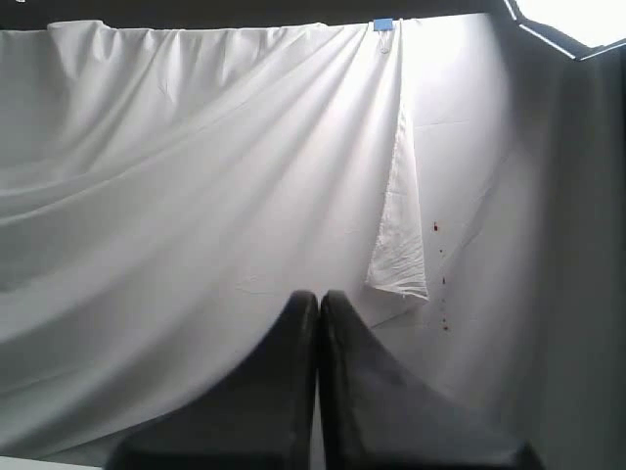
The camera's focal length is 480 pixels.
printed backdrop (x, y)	Printed backdrop not found.
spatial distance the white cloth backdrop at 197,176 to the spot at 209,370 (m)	0.50
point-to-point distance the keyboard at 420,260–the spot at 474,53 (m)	No keyboard visible.
